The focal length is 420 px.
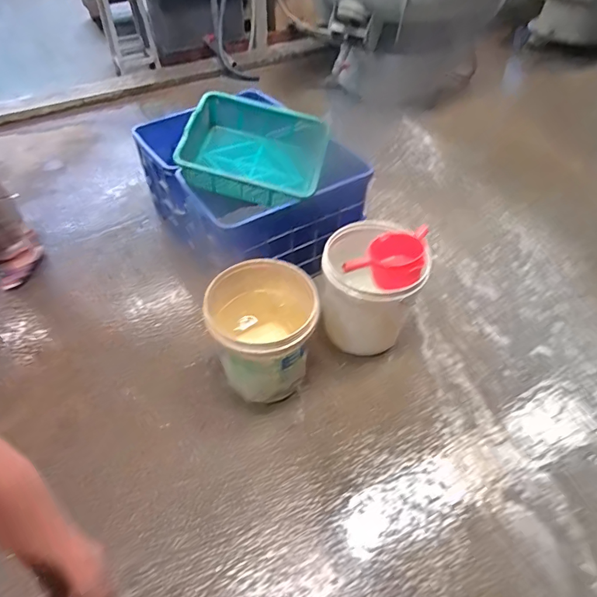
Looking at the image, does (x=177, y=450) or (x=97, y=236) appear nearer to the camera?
(x=177, y=450)

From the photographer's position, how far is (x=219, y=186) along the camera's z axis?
1.433m

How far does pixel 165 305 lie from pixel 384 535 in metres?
1.054

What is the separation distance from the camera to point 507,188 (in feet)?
7.301

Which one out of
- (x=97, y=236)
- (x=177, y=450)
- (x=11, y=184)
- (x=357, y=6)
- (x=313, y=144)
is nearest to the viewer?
(x=177, y=450)

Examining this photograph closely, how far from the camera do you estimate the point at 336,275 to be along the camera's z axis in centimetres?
120.7

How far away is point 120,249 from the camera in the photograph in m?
1.800

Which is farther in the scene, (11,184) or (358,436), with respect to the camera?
(11,184)

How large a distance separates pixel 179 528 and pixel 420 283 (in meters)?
0.933

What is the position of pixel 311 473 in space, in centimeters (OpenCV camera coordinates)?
(3.5, 49.8, 116.1)

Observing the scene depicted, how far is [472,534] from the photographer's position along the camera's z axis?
106.2cm

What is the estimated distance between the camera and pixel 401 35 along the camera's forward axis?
2472 mm

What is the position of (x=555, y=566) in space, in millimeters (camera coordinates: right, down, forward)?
(609, 641, 1008)

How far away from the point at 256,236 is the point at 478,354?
2.771ft

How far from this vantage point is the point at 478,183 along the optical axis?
2.226 meters

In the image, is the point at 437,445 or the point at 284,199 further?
the point at 284,199

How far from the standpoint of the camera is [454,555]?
3.382 feet

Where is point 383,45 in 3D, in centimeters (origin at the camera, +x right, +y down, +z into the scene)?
(46.3, -140.8, 249.8)

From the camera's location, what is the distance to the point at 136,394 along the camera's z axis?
1.293m

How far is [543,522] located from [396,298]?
0.680 m

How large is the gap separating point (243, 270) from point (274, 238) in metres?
0.263

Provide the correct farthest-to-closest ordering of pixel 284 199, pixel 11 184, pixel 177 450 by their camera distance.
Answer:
pixel 11 184 → pixel 284 199 → pixel 177 450

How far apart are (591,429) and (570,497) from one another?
0.814 ft
